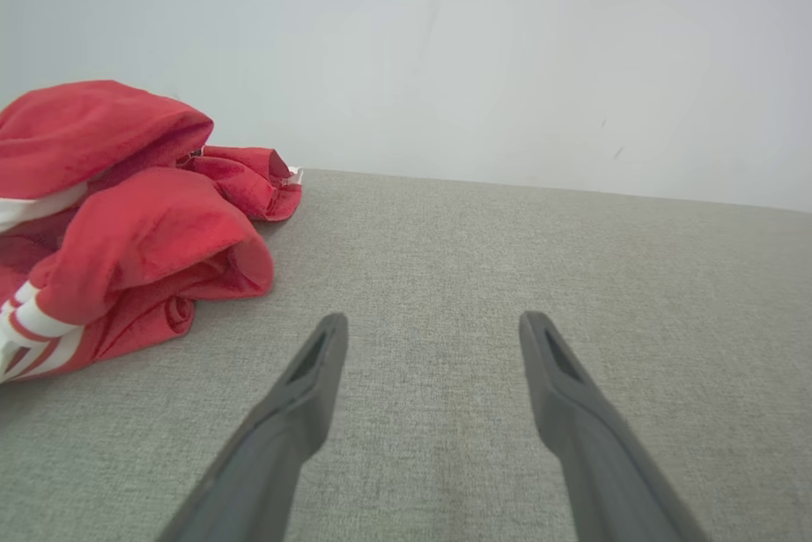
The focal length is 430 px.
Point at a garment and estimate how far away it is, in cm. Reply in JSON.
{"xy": [68, 241], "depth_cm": 15.7}
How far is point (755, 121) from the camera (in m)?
0.574
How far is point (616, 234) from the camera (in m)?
0.352
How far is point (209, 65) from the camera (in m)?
0.536
